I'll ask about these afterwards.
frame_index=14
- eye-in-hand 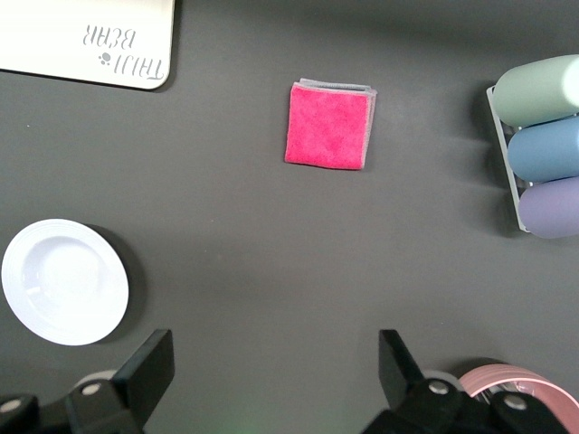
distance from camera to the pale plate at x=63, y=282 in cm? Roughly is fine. approximately 60 cm
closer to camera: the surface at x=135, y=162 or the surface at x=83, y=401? the surface at x=83, y=401
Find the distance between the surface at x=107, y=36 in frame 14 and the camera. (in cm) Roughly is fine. approximately 54 cm
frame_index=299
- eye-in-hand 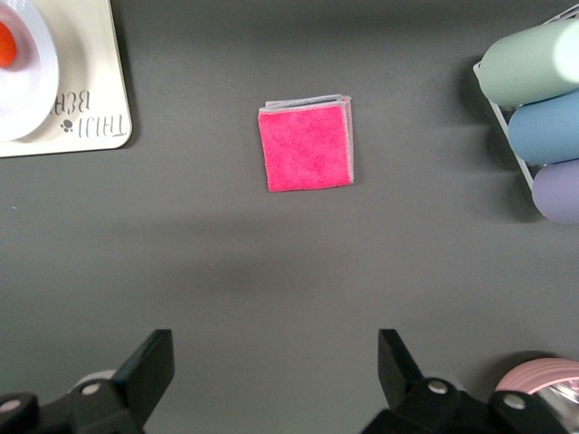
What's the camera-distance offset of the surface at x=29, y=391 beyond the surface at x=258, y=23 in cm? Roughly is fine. approximately 19 cm
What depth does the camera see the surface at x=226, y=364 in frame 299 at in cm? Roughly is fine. approximately 59 cm
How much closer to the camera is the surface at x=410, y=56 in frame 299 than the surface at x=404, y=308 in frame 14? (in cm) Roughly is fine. 12 cm
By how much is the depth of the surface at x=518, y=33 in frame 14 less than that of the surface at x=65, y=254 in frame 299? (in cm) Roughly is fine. 9 cm
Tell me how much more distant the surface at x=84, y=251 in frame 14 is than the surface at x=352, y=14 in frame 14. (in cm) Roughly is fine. approximately 8 cm
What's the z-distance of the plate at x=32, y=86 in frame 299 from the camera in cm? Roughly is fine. approximately 52 cm
